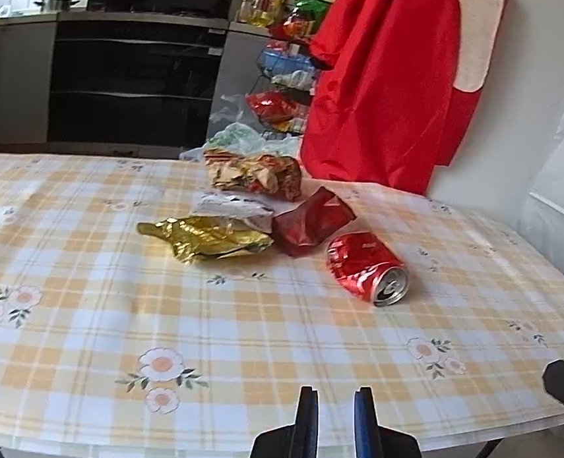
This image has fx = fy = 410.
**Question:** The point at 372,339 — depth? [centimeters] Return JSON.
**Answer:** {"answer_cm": 40.4}

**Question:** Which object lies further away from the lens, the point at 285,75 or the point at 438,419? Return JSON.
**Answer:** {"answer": "point at 285,75"}

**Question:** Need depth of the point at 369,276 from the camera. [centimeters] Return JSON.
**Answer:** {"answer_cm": 43.8}

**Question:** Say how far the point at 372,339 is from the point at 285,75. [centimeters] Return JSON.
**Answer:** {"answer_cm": 129.3}

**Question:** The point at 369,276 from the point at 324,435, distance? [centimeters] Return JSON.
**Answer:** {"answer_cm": 19.8}

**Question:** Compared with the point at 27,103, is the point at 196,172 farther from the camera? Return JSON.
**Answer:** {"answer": false}

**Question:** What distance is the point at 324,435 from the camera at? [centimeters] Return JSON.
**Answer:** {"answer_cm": 28.5}

